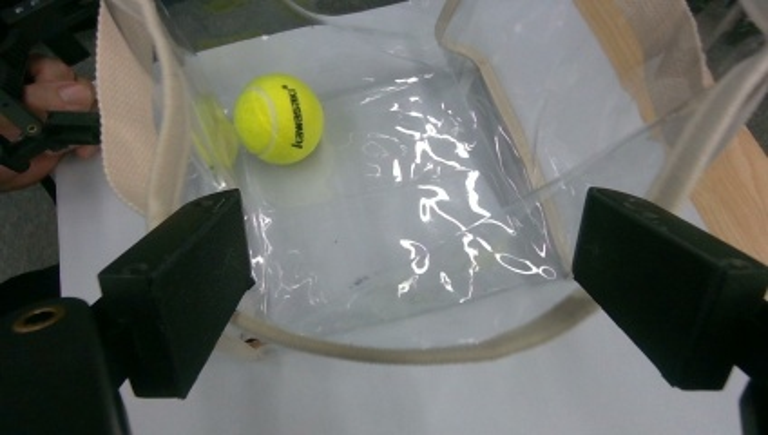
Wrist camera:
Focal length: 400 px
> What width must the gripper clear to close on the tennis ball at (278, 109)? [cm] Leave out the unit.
6.4
